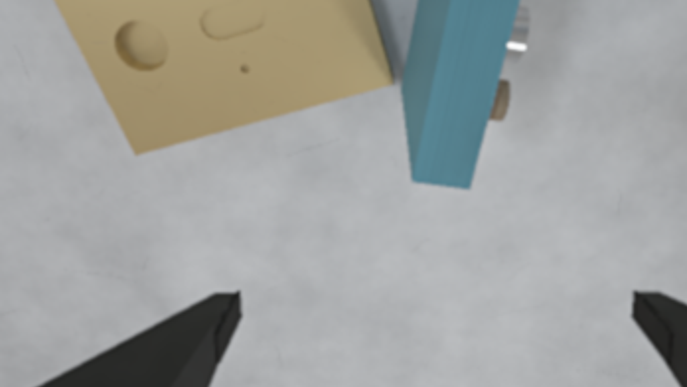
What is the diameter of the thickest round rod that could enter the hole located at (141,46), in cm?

3 cm

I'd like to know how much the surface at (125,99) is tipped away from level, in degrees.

0°

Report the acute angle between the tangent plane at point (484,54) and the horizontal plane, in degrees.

0°

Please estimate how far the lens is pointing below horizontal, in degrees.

59°

